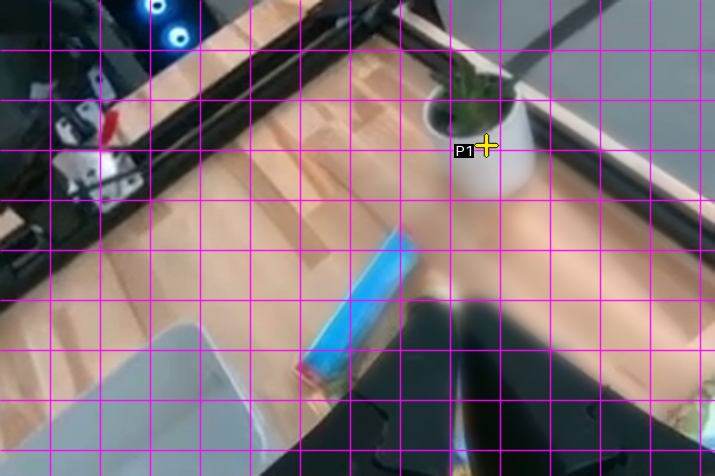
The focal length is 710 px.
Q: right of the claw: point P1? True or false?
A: True.
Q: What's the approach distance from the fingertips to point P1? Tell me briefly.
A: About 406 millimetres, forward only.
